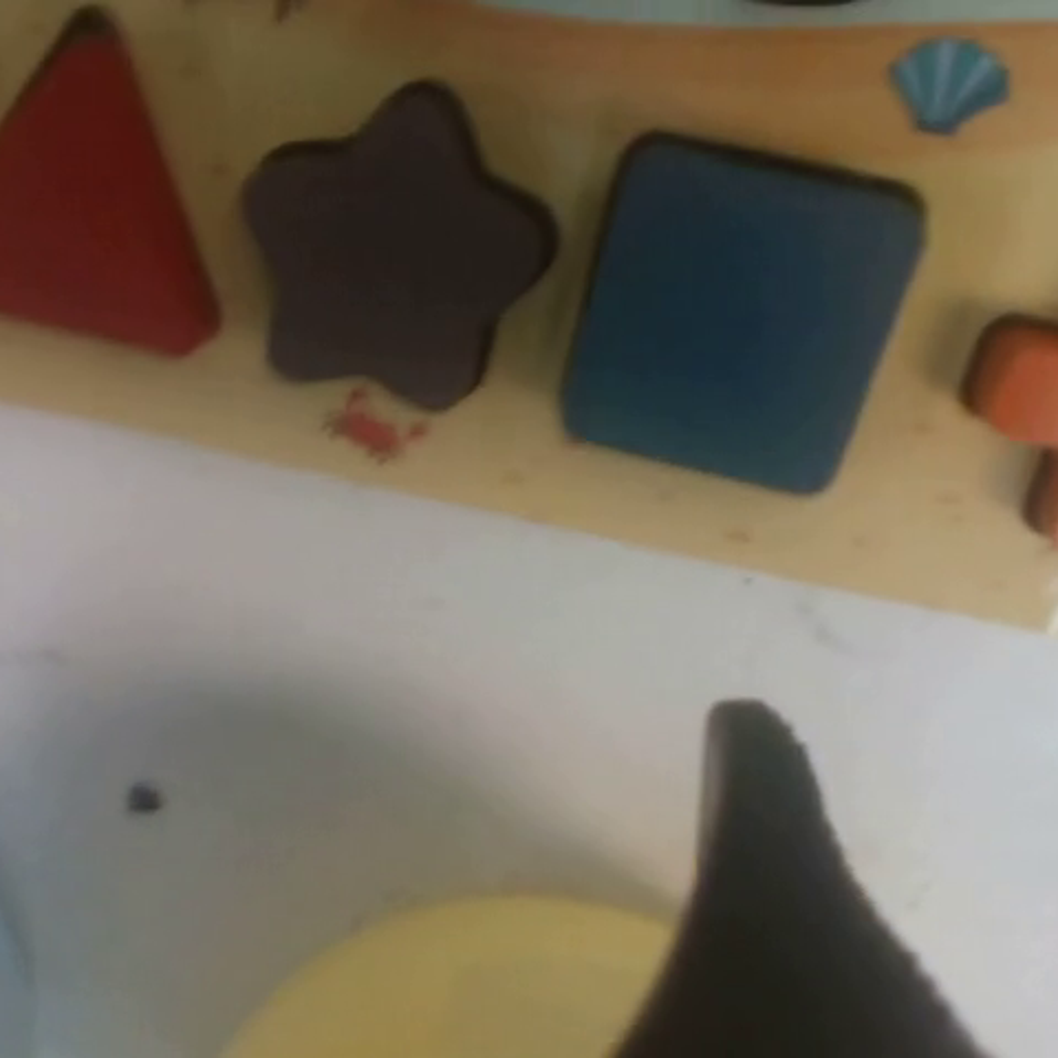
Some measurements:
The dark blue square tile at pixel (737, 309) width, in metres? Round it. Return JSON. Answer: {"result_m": 0.03}
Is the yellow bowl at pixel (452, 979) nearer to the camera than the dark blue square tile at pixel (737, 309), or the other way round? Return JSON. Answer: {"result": "dark blue square tile"}
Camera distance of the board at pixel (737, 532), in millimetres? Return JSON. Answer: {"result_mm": 167}
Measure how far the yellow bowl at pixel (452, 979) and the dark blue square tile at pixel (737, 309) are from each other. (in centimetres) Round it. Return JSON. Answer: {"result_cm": 11}
